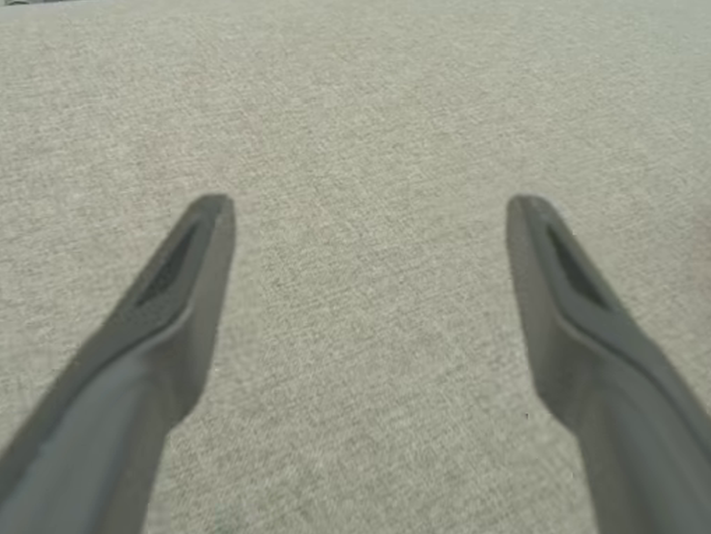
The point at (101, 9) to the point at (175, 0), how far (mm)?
45 mm.

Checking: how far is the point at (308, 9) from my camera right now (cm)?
38.1 cm.

